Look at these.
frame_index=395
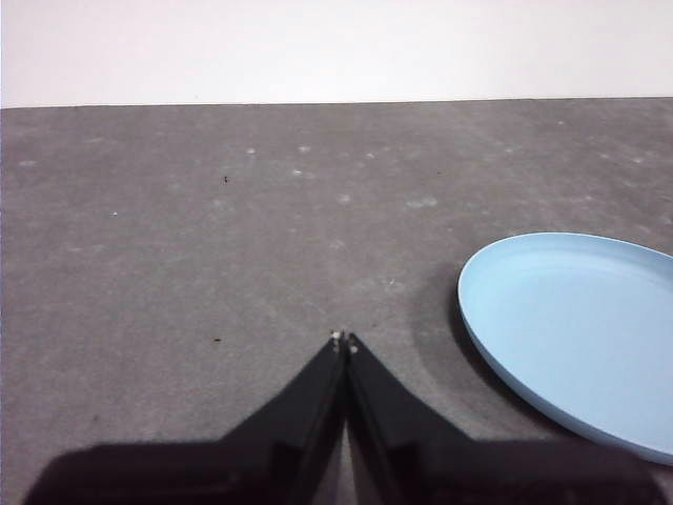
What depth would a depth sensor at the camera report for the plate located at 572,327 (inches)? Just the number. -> 12.5
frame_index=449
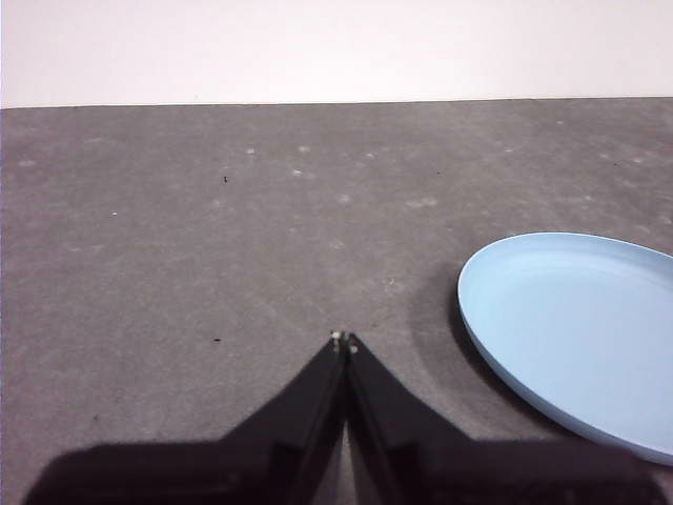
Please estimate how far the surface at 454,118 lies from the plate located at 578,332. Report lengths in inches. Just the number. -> 18.9
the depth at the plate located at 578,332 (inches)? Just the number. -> 12.3
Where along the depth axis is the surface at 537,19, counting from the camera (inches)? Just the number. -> 29.6
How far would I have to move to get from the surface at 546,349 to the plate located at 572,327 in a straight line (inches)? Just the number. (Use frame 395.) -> 1.3
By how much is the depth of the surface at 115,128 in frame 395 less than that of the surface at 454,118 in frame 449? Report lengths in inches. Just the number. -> 3.9
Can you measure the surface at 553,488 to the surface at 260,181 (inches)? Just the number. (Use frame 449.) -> 18.7
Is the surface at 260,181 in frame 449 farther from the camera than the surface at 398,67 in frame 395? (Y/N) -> N
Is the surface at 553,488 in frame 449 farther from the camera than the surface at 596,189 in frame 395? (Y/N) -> N
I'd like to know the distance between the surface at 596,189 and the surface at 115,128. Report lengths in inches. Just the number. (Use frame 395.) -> 23.1
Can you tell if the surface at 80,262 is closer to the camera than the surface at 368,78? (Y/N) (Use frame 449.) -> Y
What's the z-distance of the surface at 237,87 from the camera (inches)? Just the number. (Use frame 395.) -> 28.5
